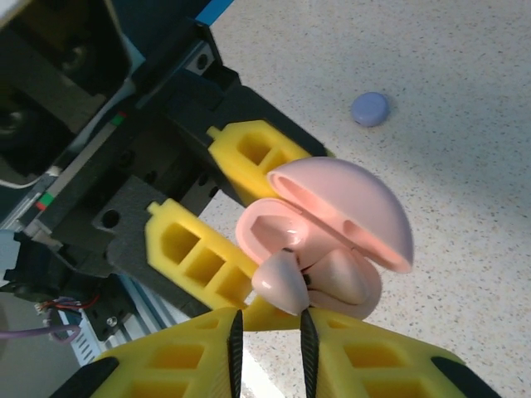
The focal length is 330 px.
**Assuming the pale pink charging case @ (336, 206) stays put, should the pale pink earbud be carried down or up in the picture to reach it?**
up

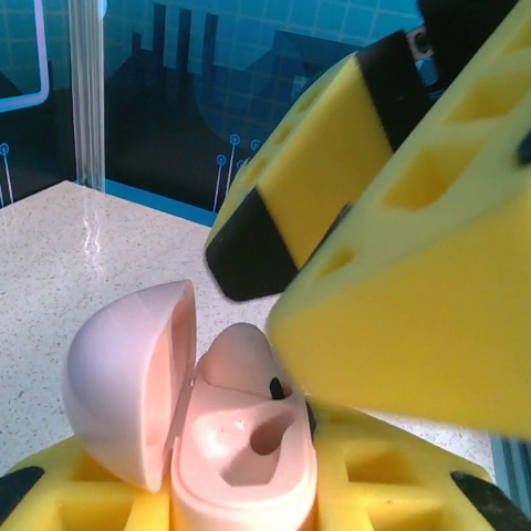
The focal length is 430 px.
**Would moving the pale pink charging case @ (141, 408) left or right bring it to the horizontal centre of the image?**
right

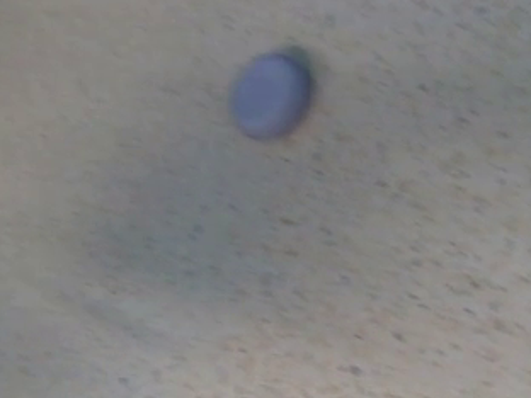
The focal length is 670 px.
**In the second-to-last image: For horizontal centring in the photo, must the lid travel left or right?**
right

